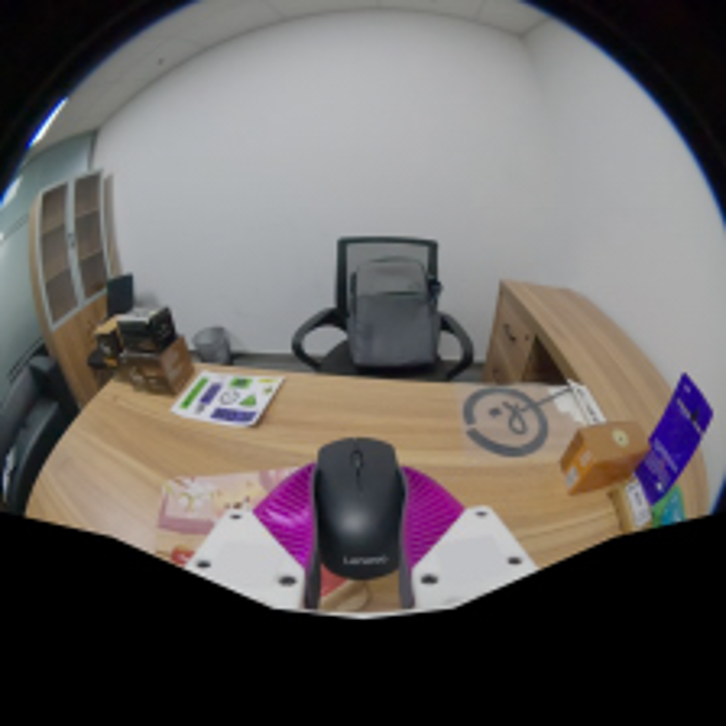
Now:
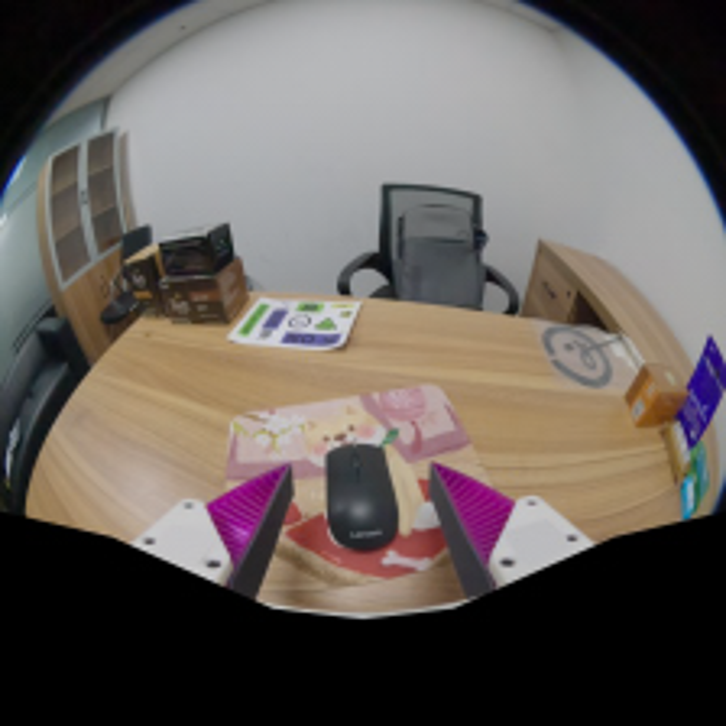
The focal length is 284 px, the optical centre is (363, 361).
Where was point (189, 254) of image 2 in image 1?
[138, 335]
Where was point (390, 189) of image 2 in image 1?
[346, 243]
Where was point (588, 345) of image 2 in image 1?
[522, 405]
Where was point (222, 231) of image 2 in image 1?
[163, 315]
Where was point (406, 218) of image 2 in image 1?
[358, 275]
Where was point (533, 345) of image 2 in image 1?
[449, 415]
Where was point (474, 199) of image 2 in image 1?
[430, 245]
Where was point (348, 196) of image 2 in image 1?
[313, 249]
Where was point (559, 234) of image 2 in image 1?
[527, 271]
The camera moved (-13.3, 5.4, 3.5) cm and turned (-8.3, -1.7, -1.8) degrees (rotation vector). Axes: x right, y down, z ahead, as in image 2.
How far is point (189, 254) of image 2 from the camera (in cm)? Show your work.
Same point in image 1: (138, 335)
Lens distortion: too large to triangulate
Estimated depth ≈ 38.3 cm
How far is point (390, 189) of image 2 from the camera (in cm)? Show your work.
Same point in image 1: (346, 243)
Lens distortion: too large to triangulate
Estimated depth ≈ 100.0 cm
